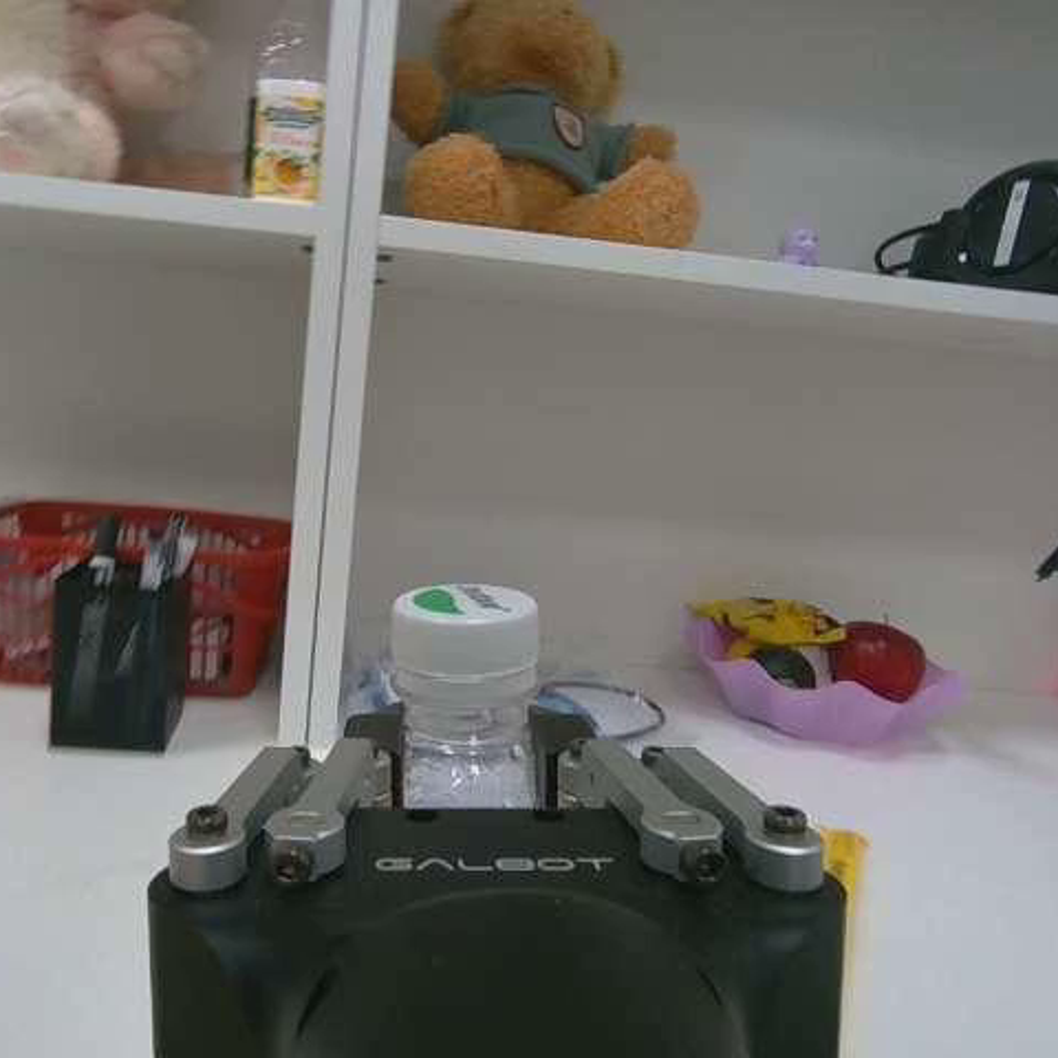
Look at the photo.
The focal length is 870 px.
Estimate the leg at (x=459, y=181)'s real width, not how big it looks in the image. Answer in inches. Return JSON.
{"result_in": 2.6}
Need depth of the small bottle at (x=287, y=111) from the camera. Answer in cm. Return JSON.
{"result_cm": 53.5}
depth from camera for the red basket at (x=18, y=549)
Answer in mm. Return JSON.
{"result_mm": 596}
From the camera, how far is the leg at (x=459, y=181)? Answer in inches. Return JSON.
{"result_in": 20.8}
